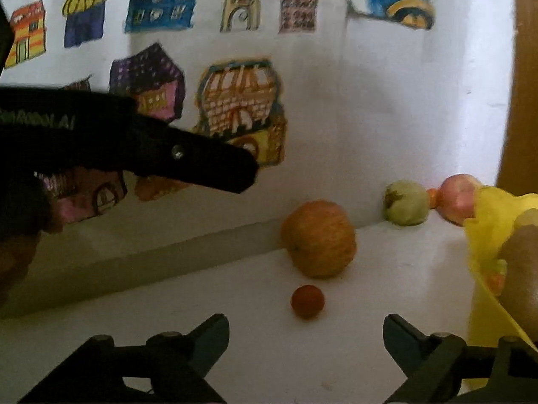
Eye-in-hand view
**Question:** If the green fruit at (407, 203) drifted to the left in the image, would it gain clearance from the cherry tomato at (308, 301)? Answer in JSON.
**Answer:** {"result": "no"}

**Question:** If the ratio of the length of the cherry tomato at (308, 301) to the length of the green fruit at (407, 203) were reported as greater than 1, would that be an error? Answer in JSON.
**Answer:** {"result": "yes"}

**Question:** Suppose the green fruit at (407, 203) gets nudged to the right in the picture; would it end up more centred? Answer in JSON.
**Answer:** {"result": "no"}

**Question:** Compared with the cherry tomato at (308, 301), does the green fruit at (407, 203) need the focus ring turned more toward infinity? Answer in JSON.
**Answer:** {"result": "yes"}

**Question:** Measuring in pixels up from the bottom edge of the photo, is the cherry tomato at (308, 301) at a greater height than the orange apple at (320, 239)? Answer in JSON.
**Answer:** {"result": "no"}

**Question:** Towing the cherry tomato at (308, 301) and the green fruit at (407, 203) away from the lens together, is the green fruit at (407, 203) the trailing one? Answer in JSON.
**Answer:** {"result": "no"}

